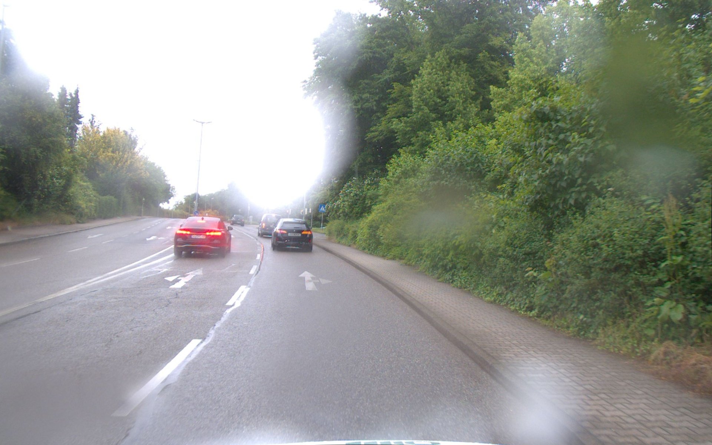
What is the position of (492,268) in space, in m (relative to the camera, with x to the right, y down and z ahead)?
(2.67, 0.96, 12.22)

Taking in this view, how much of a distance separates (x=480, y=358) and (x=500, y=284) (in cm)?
494

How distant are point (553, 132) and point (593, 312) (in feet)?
10.0

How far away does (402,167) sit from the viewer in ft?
97.3

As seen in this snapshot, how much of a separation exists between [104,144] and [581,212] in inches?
2972

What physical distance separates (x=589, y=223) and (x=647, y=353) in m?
1.82

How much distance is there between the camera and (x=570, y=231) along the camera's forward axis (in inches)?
326

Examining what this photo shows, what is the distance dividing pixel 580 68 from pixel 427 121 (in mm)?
21835

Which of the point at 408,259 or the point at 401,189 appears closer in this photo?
the point at 408,259

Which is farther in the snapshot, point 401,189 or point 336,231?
point 336,231

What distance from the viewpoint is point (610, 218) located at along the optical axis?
7614 millimetres

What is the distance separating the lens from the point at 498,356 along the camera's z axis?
20.9ft

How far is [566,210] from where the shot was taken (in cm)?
966

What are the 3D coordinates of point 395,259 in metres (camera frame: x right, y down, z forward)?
(1.25, 1.45, 22.47)

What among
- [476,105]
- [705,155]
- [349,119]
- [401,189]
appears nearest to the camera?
[705,155]

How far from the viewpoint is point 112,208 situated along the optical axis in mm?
65128

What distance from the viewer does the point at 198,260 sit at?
2032 cm

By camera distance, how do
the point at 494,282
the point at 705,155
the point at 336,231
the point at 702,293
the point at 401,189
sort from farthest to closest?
1. the point at 336,231
2. the point at 401,189
3. the point at 494,282
4. the point at 702,293
5. the point at 705,155

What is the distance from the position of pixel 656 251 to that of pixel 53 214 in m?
39.5

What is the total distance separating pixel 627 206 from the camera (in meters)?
7.33

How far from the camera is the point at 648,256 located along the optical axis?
22.6 ft

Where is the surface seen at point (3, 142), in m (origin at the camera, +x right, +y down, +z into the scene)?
(-17.20, -3.47, 28.71)

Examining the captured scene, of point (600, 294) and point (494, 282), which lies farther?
point (494, 282)
